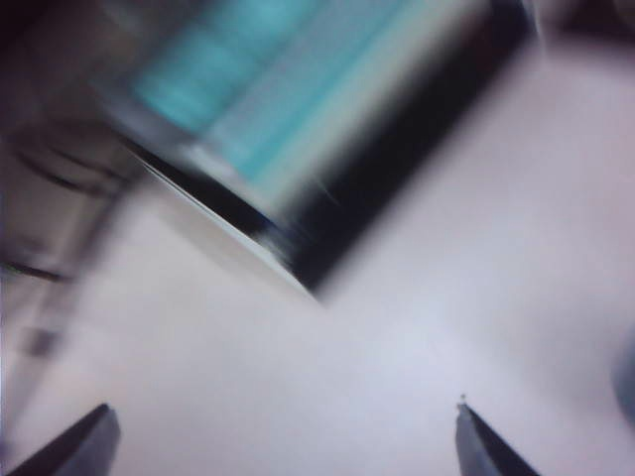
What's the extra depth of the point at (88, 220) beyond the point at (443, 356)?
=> Roughly 0.173 metres.
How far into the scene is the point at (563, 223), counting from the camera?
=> Roughly 0.297 metres.
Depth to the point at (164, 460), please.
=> Roughly 0.297 metres.
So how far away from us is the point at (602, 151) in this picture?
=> Roughly 0.315 metres.
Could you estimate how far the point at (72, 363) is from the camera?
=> Roughly 0.369 metres.
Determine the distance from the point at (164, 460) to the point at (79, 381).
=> Roughly 0.111 metres.
